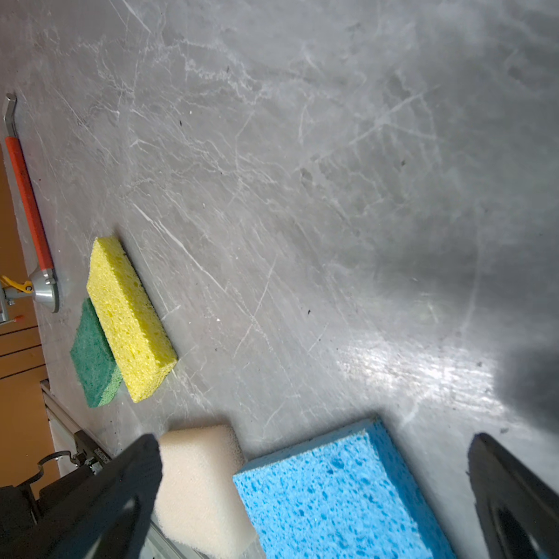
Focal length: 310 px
Q: Is the gripper currently to the right of the thick yellow sponge at [142, 348], so that it must move left?
A: Yes
Q: How far is the blue sponge at [331, 497] from the end of the gripper fingers? Tell me briefly.
A: The blue sponge at [331, 497] is 7.6 cm away.
Q: What's the camera depth reading for the thick yellow sponge at [142, 348]? Tell me briefly.
A: I'd say 25.3 cm.
